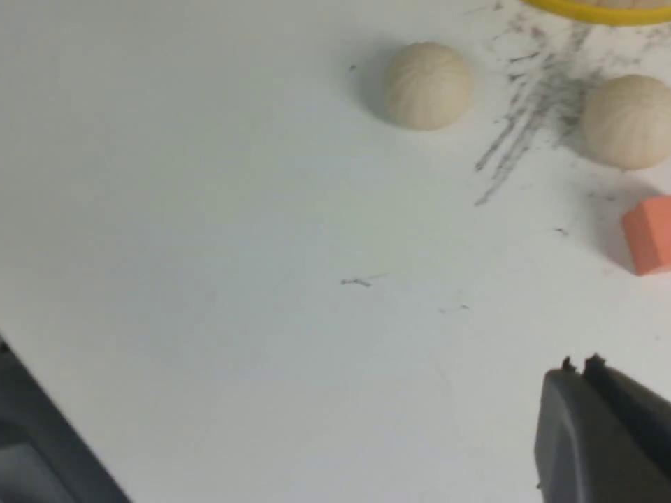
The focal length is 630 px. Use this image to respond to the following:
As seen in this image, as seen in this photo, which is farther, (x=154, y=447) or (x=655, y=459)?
(x=154, y=447)

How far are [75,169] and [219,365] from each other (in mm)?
158

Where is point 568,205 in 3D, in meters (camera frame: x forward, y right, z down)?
(0.364, 0.133, -0.026)

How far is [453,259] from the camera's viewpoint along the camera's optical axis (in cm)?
36.3

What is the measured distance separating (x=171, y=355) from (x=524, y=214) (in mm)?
219

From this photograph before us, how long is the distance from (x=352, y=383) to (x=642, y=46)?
0.862ft

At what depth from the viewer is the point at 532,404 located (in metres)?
0.340

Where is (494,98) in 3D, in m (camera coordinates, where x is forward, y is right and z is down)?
(0.385, 0.095, -0.092)

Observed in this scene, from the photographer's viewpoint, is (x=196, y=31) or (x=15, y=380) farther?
(x=196, y=31)

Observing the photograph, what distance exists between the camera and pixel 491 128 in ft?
1.247

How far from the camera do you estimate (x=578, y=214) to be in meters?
0.362

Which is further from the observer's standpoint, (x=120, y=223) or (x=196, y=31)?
(x=196, y=31)

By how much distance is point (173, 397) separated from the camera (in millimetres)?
362

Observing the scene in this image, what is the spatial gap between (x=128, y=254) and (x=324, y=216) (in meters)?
0.122

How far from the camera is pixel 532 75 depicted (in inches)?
15.17

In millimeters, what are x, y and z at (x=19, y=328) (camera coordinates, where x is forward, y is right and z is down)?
(381, -190, 47)

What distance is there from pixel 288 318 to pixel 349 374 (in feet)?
0.158

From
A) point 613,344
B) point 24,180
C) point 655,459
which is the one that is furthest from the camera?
point 24,180

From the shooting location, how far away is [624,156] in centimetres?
34.4

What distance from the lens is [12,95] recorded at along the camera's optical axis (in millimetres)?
420

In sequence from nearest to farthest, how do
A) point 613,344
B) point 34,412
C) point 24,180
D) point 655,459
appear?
point 655,459 → point 613,344 → point 34,412 → point 24,180

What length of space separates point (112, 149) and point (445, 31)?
22.2 centimetres

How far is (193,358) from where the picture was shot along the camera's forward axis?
366 millimetres
